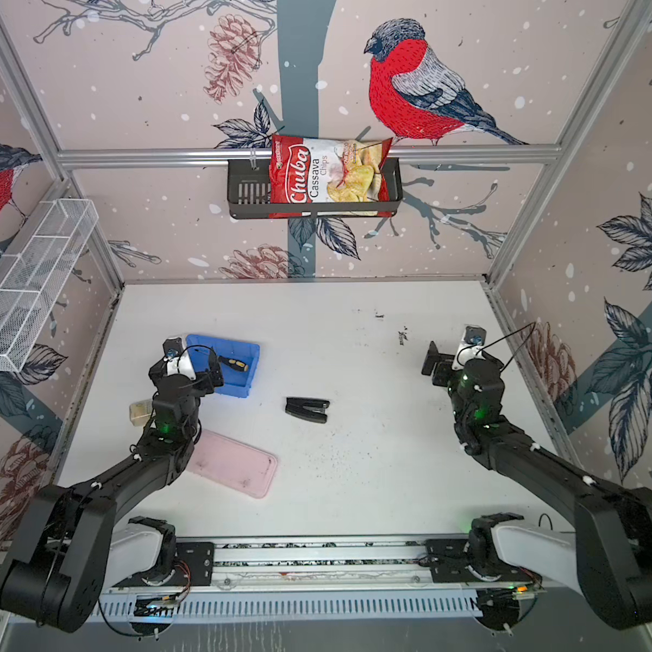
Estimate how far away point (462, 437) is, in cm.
67.2
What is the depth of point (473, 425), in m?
0.672
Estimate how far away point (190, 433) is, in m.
0.709
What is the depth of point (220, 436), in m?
0.895
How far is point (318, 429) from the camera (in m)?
0.926
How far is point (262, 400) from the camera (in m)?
0.971
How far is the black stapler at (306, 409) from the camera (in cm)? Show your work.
Endpoints: (286, 405), (326, 413)
Real size ≈ 9.8 cm
Apparent size = sqrt((326 - 286)^2 + (413 - 405)^2) = 41 px
Focal length ≈ 400 px
Distance = focal length * real size / apparent size = 400 * 9.8 / 41 = 95.6 cm
